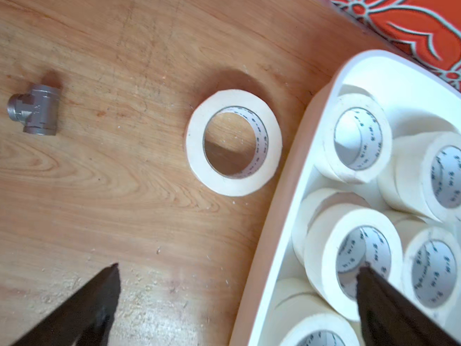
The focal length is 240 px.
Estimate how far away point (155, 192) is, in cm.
28.1
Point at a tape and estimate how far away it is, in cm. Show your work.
Location: (234, 101)
Edge pixels: (204, 101), (262, 185)
Apparent span = √((262 - 204)² + (185 - 101)²) = 102 px
Real span ≈ 11.5 cm
Depth = focal length · real span / apparent span = 240 · 11.5 / 102 = 27.1 cm
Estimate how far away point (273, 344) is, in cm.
24.8
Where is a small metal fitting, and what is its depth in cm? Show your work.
Location: (32, 108)
Edge pixels: (30, 133), (35, 84)
Apparent span = √((35 - 30)² + (133 - 84)²) = 49 px
Real span ≈ 4.5 cm
Depth = focal length · real span / apparent span = 240 · 4.5 / 49 = 22.0 cm
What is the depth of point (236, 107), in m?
0.28
